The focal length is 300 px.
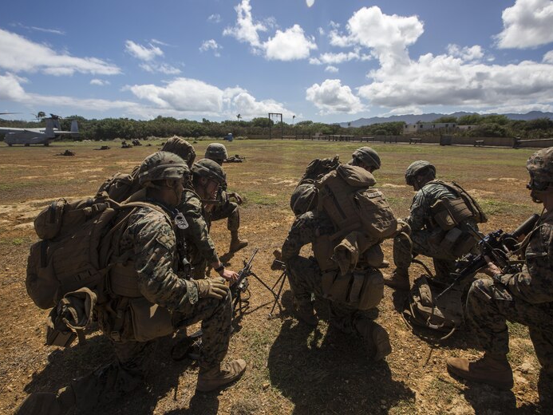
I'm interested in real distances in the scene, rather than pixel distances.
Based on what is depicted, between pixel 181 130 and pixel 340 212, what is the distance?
265 feet

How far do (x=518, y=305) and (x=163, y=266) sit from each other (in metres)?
3.18

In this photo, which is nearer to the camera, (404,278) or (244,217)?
(404,278)

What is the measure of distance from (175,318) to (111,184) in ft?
5.40

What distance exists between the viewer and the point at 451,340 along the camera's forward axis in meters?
3.64

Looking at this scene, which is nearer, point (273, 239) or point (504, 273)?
point (504, 273)

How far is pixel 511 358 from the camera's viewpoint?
3.27 metres

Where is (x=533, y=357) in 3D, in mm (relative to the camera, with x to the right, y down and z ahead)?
(2920, 1699, 3264)

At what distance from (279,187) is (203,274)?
27.9ft

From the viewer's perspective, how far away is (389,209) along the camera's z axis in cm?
325

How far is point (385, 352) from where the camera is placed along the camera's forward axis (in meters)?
3.12

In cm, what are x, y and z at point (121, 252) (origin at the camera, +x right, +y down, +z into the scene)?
(-131, 38, 256)

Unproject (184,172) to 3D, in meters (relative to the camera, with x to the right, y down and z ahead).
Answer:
(-0.89, -0.34, 2.91)

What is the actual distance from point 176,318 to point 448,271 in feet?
13.3

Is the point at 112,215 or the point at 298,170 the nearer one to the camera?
the point at 112,215

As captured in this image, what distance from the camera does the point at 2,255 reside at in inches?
246

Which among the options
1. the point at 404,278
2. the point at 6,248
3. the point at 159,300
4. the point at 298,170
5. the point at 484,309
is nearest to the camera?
the point at 159,300

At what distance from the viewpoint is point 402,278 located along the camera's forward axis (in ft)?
15.7

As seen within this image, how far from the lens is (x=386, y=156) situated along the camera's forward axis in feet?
92.0

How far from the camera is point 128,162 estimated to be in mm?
22251

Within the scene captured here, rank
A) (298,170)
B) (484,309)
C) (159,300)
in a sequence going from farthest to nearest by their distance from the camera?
(298,170), (484,309), (159,300)

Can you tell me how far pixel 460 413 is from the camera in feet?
8.80

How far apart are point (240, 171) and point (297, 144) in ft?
97.1
